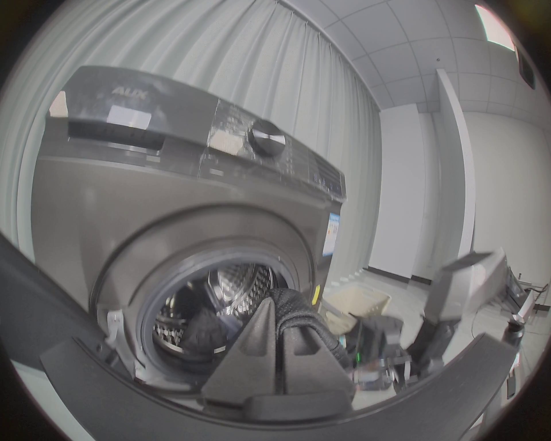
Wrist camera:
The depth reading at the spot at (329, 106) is 1097 millimetres.
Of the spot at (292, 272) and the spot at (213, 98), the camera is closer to the spot at (213, 98).
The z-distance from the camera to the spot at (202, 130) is 144 millimetres.
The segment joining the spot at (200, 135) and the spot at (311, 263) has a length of 332 millimetres.
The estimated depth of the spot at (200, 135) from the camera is 143 millimetres.
